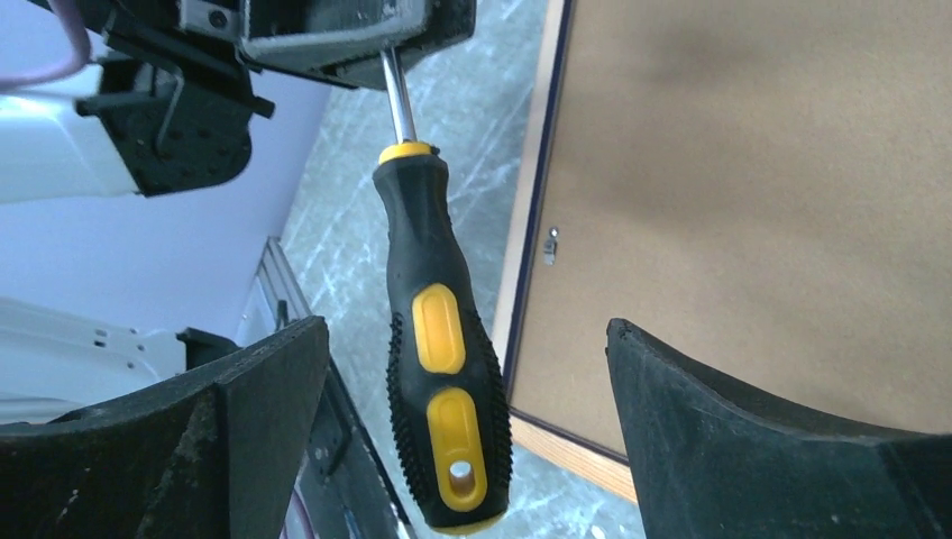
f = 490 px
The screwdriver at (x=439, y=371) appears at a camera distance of 0.116 metres.
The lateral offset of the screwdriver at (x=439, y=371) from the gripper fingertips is 0.005 metres left.
